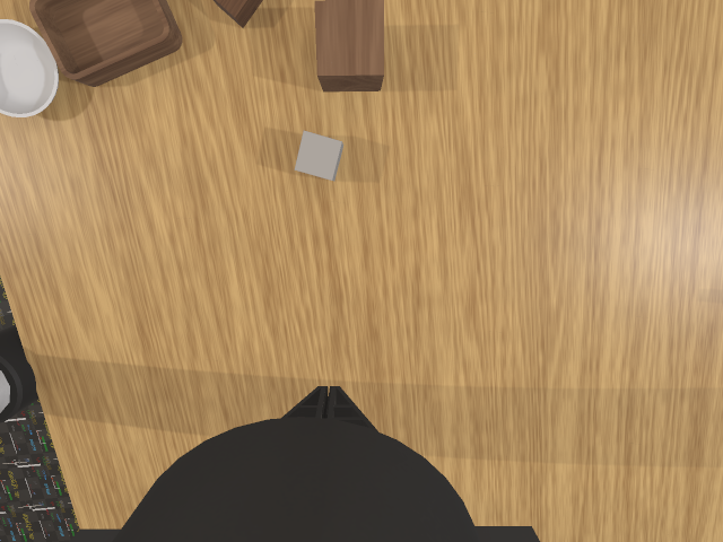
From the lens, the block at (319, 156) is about 0.336m away.
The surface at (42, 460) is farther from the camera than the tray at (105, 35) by 0.781m.
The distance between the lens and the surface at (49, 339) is 0.407m.
